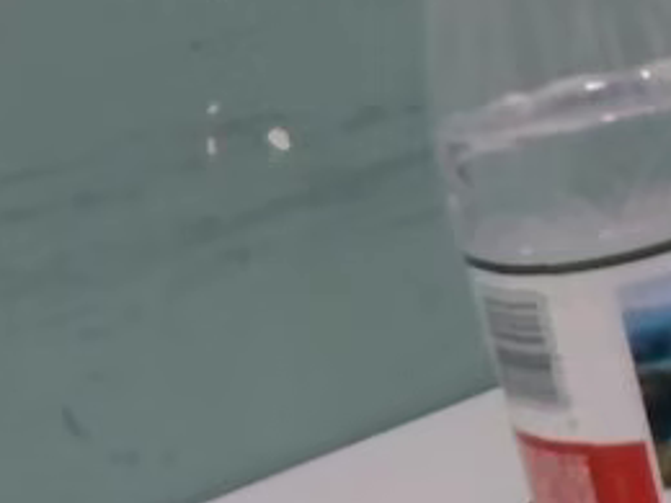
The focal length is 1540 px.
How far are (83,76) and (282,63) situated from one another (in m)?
0.075

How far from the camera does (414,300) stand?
61.0 centimetres

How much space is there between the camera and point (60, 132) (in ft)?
1.798

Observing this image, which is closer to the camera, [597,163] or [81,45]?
[597,163]

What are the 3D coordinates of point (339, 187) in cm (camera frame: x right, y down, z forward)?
(0.1, -2.5, 59.2)

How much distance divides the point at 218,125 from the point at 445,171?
10.72 inches

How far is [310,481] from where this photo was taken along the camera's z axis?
22.74 inches

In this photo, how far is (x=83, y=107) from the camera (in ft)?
1.807

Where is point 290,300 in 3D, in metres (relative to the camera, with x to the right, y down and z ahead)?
(-0.017, 0.019, 0.589)

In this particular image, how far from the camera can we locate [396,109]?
0.598 m

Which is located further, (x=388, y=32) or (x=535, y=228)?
(x=388, y=32)

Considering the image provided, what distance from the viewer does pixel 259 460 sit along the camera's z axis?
1.938 ft

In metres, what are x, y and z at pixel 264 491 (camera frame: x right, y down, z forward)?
(-0.027, 0.090, 0.577)

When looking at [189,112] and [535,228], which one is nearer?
[535,228]

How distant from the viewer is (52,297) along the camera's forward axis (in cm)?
55.3

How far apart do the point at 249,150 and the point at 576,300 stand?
0.301m

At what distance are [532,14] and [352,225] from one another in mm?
310

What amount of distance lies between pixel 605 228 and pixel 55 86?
0.305 meters

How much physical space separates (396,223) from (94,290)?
0.122 meters

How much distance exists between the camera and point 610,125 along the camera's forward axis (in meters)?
0.281

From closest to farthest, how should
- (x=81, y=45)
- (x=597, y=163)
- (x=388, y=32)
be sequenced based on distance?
(x=597, y=163), (x=81, y=45), (x=388, y=32)

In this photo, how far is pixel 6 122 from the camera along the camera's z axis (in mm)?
540

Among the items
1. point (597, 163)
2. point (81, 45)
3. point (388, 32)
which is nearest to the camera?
point (597, 163)
